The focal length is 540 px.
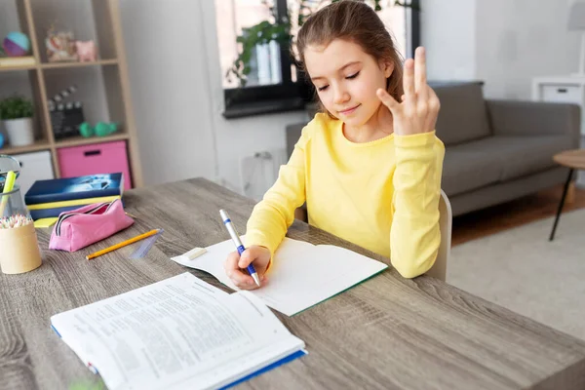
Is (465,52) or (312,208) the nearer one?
(312,208)

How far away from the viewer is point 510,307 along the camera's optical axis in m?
2.04

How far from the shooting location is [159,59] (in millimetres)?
2979

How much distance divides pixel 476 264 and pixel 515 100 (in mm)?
1480

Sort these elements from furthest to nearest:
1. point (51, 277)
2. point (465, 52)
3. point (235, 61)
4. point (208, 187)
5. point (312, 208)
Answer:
point (465, 52), point (235, 61), point (208, 187), point (312, 208), point (51, 277)

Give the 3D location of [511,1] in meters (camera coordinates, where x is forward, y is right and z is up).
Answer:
(3.83, 1.55, 1.37)

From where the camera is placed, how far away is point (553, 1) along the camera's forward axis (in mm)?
4121

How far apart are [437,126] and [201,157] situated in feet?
4.66

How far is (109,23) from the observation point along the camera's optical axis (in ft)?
8.29

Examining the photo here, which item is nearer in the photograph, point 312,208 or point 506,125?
point 312,208

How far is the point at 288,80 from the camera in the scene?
3.48 metres

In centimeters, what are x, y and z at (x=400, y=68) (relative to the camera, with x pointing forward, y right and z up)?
(114, 23, 26)

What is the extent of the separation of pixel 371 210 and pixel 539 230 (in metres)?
2.08

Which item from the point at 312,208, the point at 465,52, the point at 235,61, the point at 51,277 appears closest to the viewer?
the point at 51,277

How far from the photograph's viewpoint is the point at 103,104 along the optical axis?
112 inches

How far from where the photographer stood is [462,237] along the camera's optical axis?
279 cm

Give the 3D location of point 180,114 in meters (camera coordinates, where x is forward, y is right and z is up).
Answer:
(3.10, -0.64, 0.46)

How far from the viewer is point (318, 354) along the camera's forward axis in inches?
25.1

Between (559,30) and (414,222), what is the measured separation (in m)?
4.08

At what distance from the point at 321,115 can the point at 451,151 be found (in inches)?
78.6

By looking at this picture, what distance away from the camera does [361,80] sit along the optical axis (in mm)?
1007

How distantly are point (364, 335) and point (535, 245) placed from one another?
2.24 metres

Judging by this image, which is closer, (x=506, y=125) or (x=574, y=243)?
(x=574, y=243)
